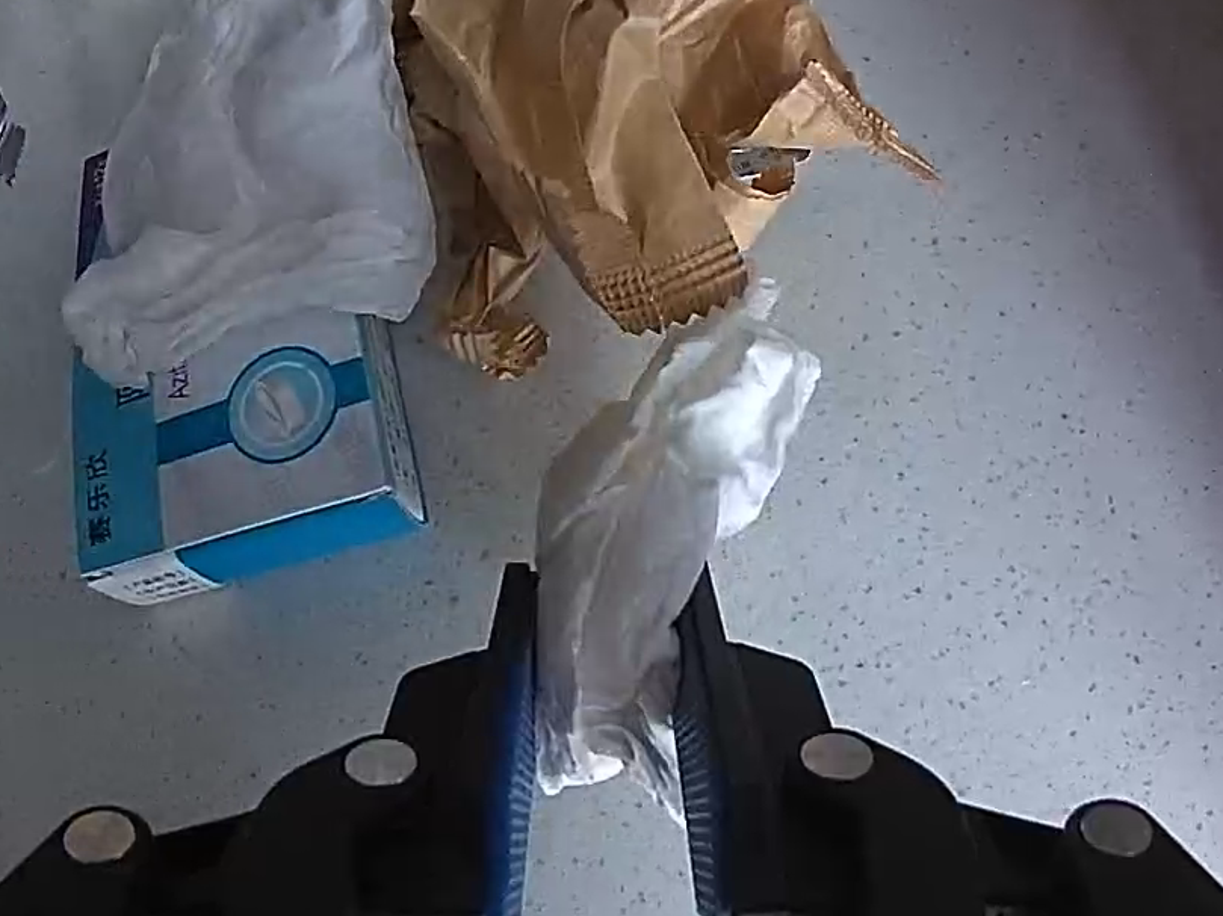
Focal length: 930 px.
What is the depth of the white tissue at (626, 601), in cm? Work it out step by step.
Real span ~ 6.3 cm
Edges: (567, 786), (718, 314)
Span in the image = sqrt((718 - 567)**2 + (786 - 314)**2) = 496 px
Distance from the camera = focal length * real span / span in the image = 930 * 6.3 / 496 = 11.8 cm
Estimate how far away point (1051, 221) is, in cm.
17.8
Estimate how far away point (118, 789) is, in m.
0.150
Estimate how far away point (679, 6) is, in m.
0.140
